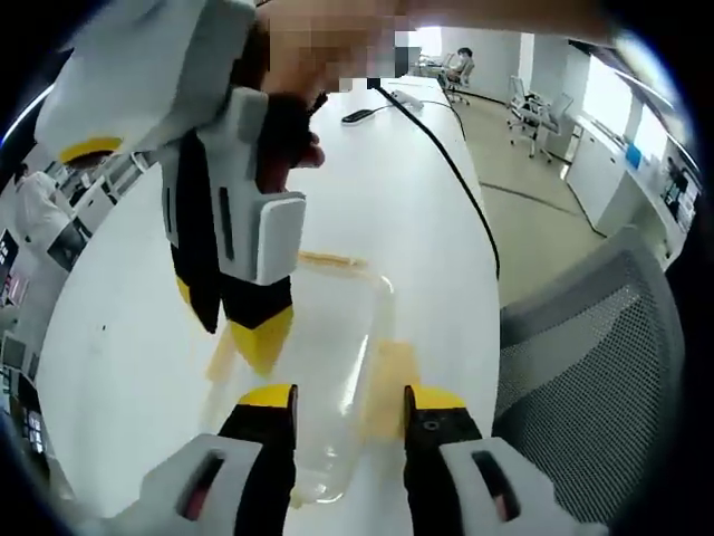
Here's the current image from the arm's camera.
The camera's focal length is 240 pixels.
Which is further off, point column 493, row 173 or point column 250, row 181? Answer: point column 493, row 173
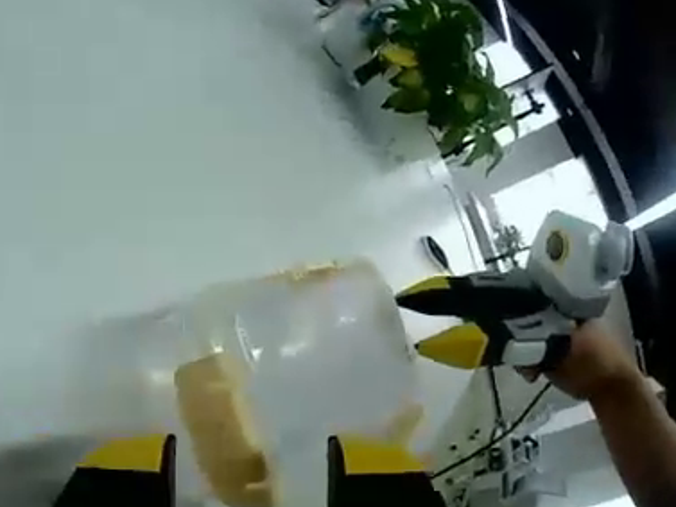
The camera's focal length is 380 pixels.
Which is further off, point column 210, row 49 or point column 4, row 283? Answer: point column 210, row 49
